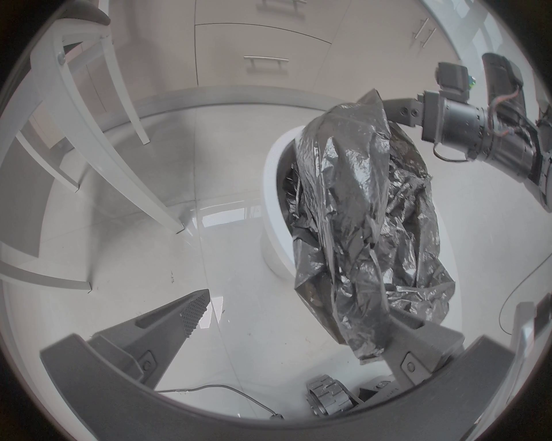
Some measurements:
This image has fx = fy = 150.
Q: Where along the depth axis is the surface at (226,108), counting from the camera? Roughly is fine.
A: 51 cm
Q: Where along the depth axis is the surface at (302,351), counting from the camera? Roughly is fine.
A: 28 cm
Q: Where along the depth axis is the surface at (272,305), counting from the camera? Roughly is fine.
A: 31 cm
Q: Where along the depth axis is the surface at (182,281), counting from the camera? Roughly is fine.
A: 28 cm
Q: Where along the depth axis is the surface at (181,126), counting from the camera? Roughly is fine.
A: 44 cm
Q: Where along the depth axis is the surface at (161,183), counting from the camera? Roughly is fine.
A: 35 cm
Q: Looking at this photo, what's the depth of the surface at (254,233)? Roughly is fine.
A: 36 cm
Q: What's the length of the vector from the surface at (302,351) to the surface at (226,108)? Roughly is fine.
A: 85 cm
